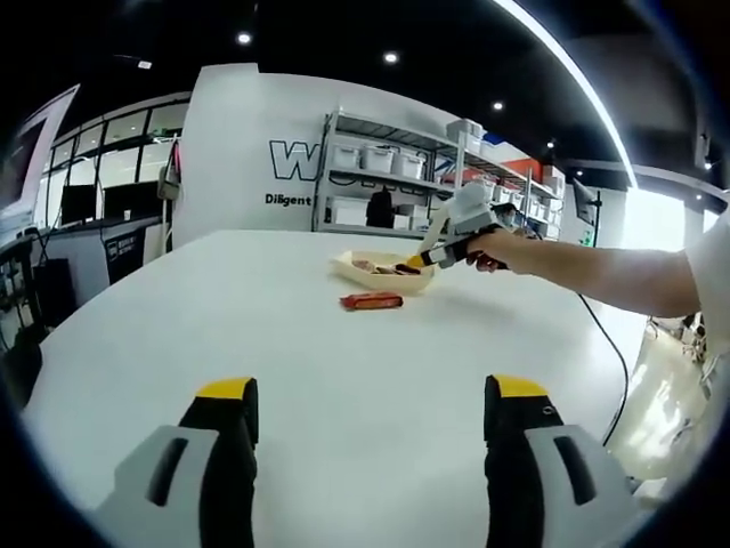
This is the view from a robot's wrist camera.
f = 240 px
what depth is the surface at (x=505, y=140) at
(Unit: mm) 3233
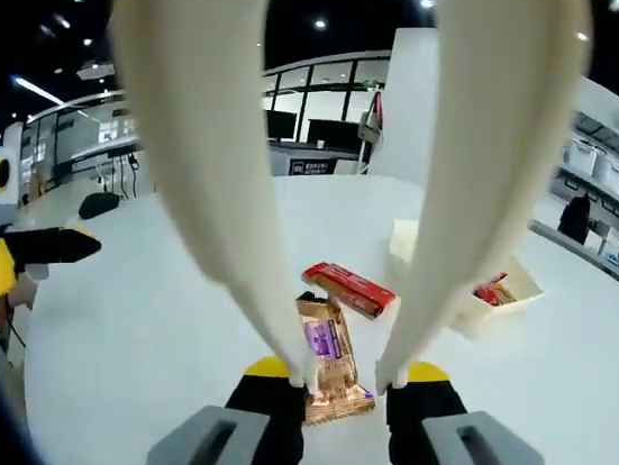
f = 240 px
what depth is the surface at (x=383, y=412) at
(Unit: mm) 99
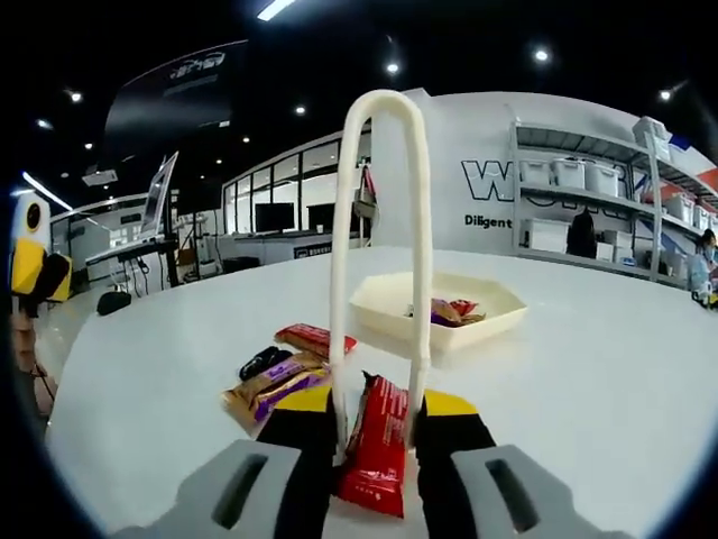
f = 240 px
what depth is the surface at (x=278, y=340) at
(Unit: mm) 224
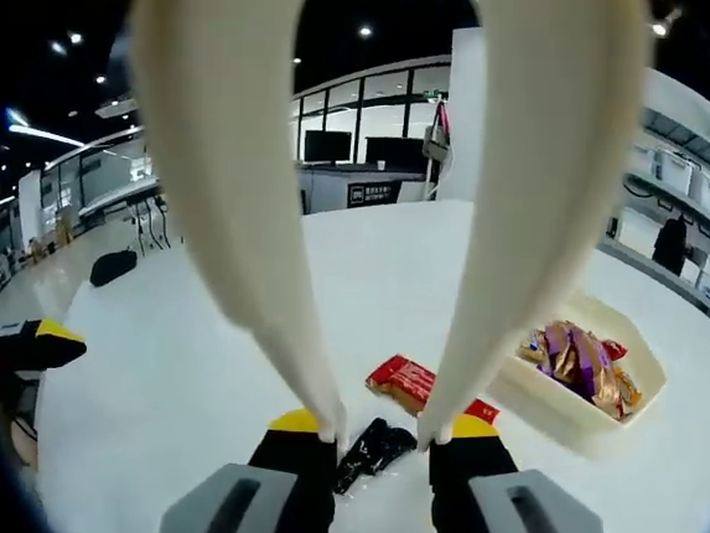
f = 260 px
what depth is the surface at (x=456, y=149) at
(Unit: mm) 2200
